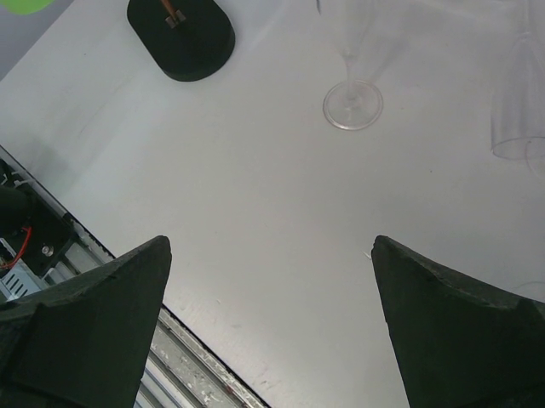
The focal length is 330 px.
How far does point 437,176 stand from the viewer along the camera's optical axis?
13.85 inches

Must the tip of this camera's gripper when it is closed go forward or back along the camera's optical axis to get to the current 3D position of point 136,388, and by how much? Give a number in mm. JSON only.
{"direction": "back", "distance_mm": 39}

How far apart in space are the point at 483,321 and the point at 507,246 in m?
0.30

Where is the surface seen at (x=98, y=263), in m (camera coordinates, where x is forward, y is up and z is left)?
(0.413, -0.075, 0.221)

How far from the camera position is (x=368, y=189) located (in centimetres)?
36.4

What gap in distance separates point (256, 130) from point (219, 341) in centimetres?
25.0

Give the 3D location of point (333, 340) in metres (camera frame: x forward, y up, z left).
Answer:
(0.326, -0.135, -0.057)

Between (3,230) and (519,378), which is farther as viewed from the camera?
(3,230)

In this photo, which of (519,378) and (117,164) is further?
(117,164)

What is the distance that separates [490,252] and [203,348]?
1.002 ft

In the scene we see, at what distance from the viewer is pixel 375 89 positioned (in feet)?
1.30

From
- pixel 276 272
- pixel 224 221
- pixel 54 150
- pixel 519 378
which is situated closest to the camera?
pixel 519 378

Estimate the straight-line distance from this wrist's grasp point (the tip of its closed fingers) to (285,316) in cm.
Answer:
21.8

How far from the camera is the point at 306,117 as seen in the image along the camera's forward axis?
1.338 ft

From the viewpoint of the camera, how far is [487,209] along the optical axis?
331mm

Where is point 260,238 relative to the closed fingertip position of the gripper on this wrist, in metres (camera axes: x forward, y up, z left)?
(0.225, -0.022, 0.015)

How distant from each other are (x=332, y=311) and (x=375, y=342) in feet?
0.16

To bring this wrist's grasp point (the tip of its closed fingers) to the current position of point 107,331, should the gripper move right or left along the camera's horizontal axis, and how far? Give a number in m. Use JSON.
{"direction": "left", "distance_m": 0.044}

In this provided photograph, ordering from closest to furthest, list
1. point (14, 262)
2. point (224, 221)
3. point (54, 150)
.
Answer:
1. point (224, 221)
2. point (14, 262)
3. point (54, 150)

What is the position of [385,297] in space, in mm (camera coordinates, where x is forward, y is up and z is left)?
(132, -37, -44)

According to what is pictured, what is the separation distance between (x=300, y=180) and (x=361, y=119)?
103 millimetres

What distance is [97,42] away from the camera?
1.758ft

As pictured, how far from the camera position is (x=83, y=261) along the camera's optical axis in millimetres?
418

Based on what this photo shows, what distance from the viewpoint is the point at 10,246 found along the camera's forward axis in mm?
439

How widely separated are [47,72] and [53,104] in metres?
0.07

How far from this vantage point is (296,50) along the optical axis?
44.2cm
